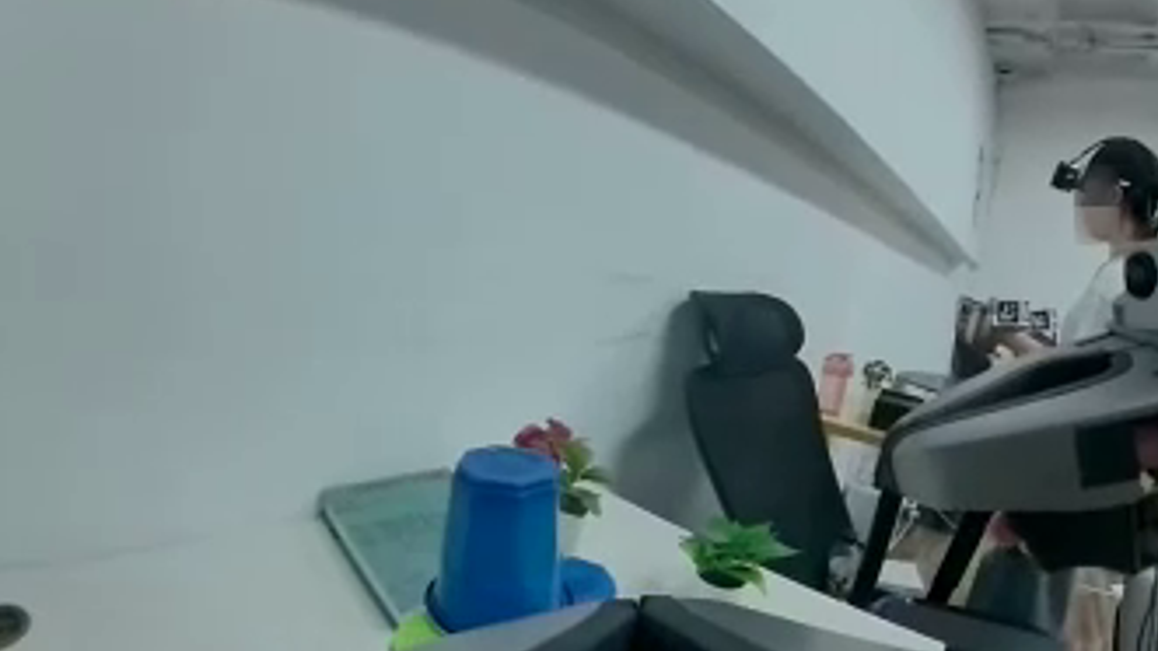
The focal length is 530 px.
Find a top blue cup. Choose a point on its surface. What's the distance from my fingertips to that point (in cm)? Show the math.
Where the fingertips would meet: pixel (671, 590), depth: about 11.0 cm
Top blue cup: pixel (498, 533), depth: about 22.0 cm
Forward = object depth - fingertip depth = 22.0 - 11.0 = 11.0 cm
Right of the fingertips: about -6.8 cm
Down from the fingertips: about 2.8 cm
Distance = sqrt(forward^2 + right^2 + down^2) = sqrt(11.0^2 + (-6.8)^2 + 2.8^2) = 13.2 cm
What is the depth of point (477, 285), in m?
0.672
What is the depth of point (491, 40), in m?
0.606
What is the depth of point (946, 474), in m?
0.137
